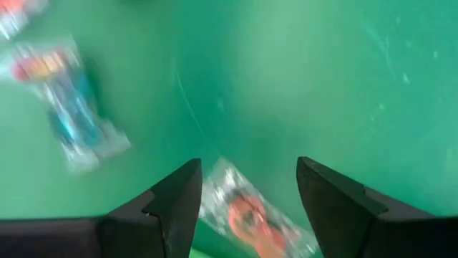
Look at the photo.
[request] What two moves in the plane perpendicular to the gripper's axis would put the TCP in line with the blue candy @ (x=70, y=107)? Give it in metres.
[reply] 0.094 to the left / 0.023 up
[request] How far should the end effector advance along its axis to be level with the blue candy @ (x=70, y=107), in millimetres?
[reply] 23
